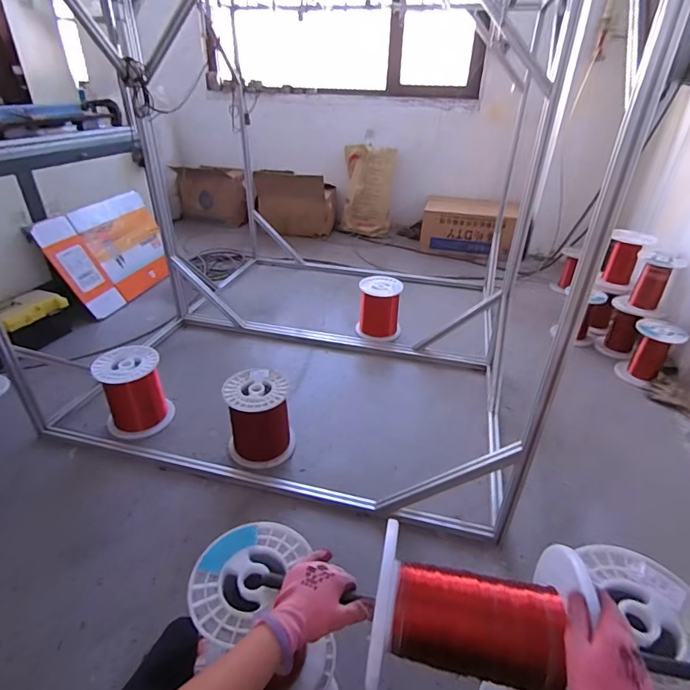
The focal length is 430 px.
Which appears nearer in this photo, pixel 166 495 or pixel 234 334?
pixel 166 495

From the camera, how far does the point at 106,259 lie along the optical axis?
84.88 inches

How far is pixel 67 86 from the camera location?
2.185 meters

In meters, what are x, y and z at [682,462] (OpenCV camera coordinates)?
(1.076, 0.375, 1.372)

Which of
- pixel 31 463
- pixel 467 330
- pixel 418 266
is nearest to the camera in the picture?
pixel 31 463

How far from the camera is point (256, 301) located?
2.198m

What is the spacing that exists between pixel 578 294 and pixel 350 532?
2.541 ft

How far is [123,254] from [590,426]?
2.310 m

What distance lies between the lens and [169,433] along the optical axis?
4.682ft

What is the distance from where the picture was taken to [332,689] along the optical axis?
0.819 metres

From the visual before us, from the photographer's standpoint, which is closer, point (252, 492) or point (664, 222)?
point (252, 492)

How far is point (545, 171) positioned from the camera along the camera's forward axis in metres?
2.393

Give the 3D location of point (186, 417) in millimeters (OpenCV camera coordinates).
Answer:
(-557, 253, 1508)

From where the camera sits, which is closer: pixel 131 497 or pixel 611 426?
pixel 131 497

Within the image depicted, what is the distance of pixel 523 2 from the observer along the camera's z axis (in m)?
1.685

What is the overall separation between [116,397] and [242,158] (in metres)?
1.520

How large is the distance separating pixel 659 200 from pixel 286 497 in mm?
2158

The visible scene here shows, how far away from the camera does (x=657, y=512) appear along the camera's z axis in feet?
4.365

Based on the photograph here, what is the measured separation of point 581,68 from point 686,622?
2.379 meters

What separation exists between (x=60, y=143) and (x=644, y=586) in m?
2.644

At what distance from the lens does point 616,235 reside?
6.146ft

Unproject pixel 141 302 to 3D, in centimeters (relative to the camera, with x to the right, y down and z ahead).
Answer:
(-97.7, -20.6, 206.9)

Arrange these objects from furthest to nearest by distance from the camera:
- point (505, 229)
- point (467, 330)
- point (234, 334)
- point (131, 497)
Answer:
point (505, 229)
point (234, 334)
point (467, 330)
point (131, 497)
